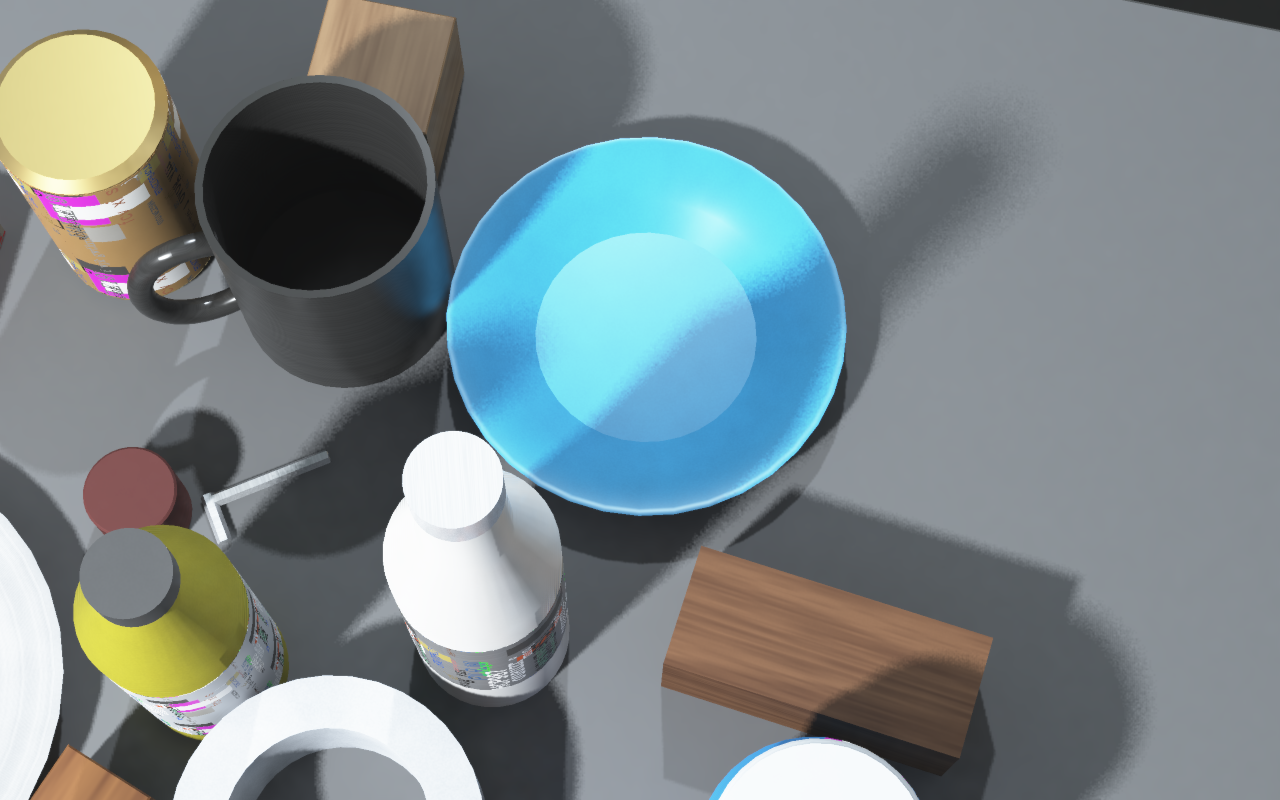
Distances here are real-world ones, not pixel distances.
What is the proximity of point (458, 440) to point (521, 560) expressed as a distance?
71 mm

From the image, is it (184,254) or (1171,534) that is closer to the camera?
(184,254)

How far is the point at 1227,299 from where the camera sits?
93.4 cm

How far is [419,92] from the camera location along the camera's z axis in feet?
2.956

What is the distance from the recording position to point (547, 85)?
3.149 ft

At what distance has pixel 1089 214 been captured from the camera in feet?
3.100

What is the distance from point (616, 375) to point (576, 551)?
7.4 cm

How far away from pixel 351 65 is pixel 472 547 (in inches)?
11.21

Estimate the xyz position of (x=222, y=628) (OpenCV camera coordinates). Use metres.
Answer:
(-0.141, 0.077, 0.764)

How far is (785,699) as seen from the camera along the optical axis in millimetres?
834

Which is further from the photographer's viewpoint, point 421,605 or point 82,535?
point 82,535

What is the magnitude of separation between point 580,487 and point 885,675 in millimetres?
142

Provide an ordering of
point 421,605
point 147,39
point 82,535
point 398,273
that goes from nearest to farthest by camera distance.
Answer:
point 421,605, point 398,273, point 82,535, point 147,39

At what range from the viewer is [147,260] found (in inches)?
33.01

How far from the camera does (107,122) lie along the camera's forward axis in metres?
0.820

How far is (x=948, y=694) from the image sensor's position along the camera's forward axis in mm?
835

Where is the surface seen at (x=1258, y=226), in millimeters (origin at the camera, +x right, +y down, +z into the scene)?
(259, -73, 944)
